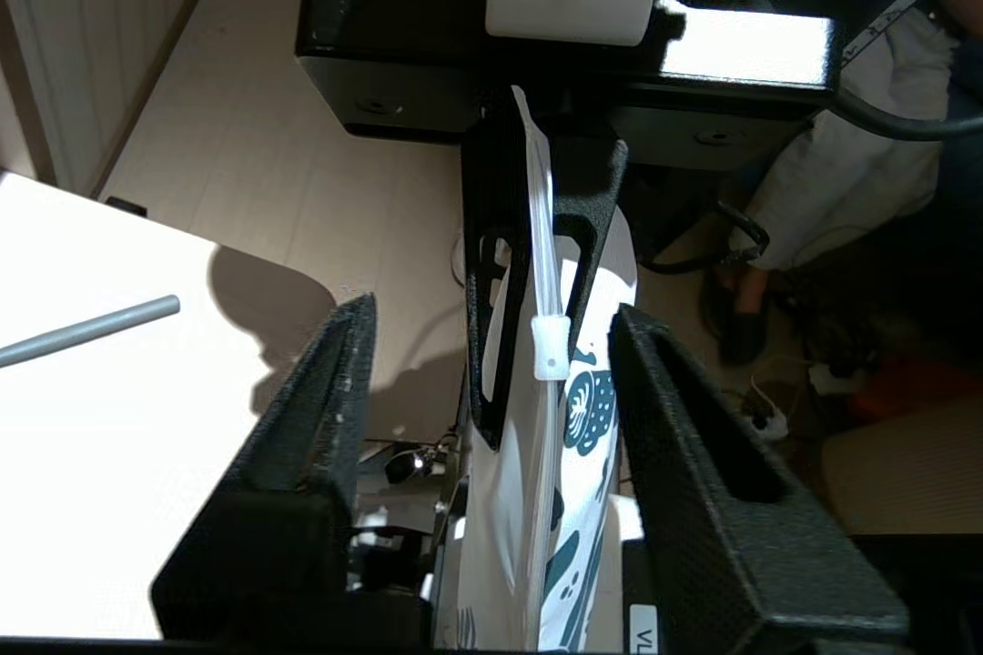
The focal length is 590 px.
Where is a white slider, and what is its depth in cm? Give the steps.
Location: (552, 346)
Endpoints: (550, 316), (550, 380)
Span in pixels = 380 - 316 = 64 px
Actual span ≈ 1.2 cm
Distance from the camera = focal length * actual span / span in pixels = 590 * 1.2 / 64 = 11.1 cm
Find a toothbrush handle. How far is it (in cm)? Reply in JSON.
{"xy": [26, 349], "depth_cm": 30.2}
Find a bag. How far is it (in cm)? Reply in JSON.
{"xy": [581, 474], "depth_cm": 16.0}
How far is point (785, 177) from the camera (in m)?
1.29
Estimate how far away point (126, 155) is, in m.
1.19
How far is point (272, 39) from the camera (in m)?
1.43
